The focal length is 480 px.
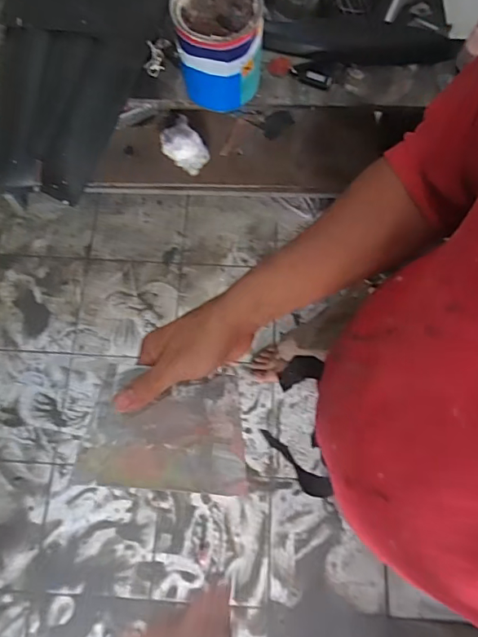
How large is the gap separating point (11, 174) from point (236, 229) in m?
0.796

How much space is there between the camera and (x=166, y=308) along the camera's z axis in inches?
61.38

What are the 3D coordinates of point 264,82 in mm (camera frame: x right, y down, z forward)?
(59, -544, 1016)

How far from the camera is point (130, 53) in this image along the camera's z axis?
1059 mm

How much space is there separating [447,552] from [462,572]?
1.2 cm

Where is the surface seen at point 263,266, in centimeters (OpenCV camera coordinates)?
(2.1, -4.9, 41.7)

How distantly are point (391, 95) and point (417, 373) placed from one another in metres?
0.880

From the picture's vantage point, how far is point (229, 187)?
1.503m

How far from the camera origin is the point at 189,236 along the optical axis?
1.623 meters

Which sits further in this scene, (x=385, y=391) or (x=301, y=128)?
(x=301, y=128)

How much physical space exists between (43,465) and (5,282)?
24.35 inches

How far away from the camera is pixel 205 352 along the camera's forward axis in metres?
0.415

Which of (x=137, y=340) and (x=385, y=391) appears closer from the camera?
(x=385, y=391)

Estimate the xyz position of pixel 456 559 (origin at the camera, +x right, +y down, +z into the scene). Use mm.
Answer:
(130, 140, 317)

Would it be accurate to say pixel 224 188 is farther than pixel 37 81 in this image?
Yes

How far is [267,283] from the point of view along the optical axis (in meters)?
0.418

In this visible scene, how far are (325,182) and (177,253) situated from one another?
1.793 ft

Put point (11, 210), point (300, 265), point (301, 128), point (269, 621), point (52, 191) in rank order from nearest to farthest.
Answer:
point (300, 265) → point (52, 191) → point (269, 621) → point (301, 128) → point (11, 210)

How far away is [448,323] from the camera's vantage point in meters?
0.284

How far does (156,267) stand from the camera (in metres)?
1.593

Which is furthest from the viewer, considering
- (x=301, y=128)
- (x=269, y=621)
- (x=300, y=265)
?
(x=301, y=128)

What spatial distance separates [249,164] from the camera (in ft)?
5.007

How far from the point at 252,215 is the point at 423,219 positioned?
1.259m
